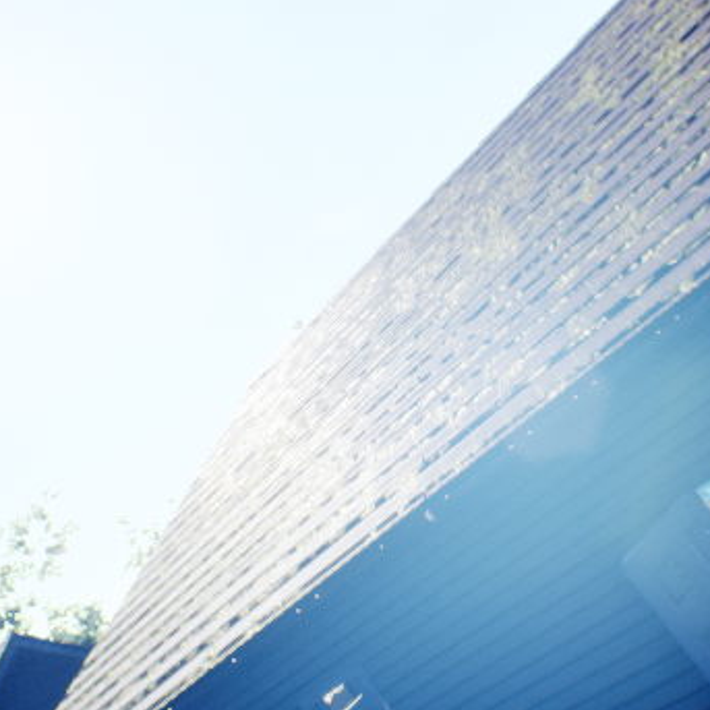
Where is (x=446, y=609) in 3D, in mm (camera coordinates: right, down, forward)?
(935, 2523, 6559)

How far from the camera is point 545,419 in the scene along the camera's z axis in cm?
541

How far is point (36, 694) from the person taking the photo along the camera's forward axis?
63.4 feet

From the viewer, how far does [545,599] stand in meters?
6.00

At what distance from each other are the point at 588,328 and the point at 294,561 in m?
4.30

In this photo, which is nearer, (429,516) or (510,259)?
(429,516)

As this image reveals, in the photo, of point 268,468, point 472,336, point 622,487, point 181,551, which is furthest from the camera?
point 181,551

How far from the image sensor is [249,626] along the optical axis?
7.74 m

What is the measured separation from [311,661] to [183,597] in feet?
10.7

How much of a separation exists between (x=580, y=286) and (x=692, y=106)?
7.38 ft

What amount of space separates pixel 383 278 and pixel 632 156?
16.8ft

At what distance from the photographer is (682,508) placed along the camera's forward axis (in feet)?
16.7

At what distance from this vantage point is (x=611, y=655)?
5.72 metres

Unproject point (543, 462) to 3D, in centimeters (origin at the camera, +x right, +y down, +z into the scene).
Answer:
(174, 97, 591)

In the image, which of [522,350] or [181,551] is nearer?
[522,350]

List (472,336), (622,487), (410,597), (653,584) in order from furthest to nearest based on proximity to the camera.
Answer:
(472,336) → (410,597) → (622,487) → (653,584)

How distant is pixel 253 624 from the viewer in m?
7.69

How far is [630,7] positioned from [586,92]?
71.0 inches

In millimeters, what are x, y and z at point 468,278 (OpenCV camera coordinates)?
(1498, -991, 8401)

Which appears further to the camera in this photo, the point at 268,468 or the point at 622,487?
the point at 268,468

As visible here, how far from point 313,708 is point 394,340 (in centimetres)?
460

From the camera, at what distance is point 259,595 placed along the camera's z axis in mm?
7994

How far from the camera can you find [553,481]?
587 centimetres
